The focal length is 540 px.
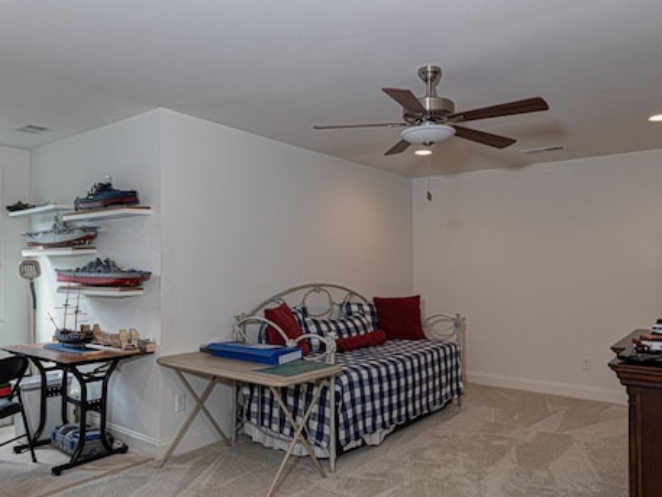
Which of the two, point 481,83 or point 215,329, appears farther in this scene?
point 215,329

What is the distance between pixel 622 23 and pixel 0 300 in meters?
5.04

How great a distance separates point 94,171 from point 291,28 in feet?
8.18

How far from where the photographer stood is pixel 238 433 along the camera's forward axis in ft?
13.1

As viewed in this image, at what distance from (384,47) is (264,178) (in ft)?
6.63

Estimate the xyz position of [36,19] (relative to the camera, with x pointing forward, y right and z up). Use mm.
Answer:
(2278, -1260, 981)

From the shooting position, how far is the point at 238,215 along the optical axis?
4.14 meters

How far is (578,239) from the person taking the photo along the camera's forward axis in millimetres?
5266

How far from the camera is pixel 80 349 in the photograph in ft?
11.8

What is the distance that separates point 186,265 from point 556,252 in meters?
3.66

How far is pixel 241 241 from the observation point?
416 centimetres

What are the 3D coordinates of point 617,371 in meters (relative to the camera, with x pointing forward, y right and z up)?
(1.99, 1.06, -0.46)

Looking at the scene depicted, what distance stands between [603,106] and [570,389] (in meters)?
2.91

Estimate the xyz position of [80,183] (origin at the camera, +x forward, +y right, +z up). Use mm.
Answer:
(4307, -2027, 527)

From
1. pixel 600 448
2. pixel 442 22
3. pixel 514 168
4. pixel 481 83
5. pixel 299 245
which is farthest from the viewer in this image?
pixel 514 168

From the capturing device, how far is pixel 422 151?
14.8 feet

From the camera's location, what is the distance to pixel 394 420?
3942 mm

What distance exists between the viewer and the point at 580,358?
205 inches

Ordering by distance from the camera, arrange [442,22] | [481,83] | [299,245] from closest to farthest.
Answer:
1. [442,22]
2. [481,83]
3. [299,245]

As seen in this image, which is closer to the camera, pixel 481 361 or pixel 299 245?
pixel 299 245

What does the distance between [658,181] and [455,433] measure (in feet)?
9.66

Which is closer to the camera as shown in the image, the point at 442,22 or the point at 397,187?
the point at 442,22

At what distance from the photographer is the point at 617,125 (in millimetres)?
4016
